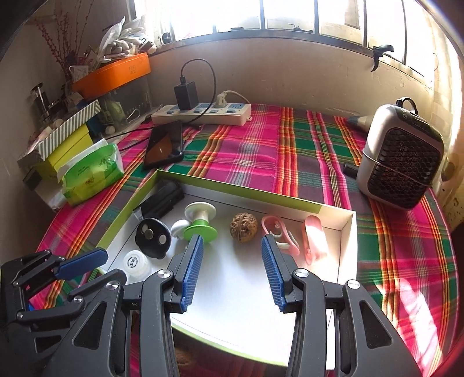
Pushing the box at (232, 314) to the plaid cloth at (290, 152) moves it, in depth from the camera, farther
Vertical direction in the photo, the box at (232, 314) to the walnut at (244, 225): up.
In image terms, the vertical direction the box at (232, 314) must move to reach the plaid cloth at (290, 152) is up.
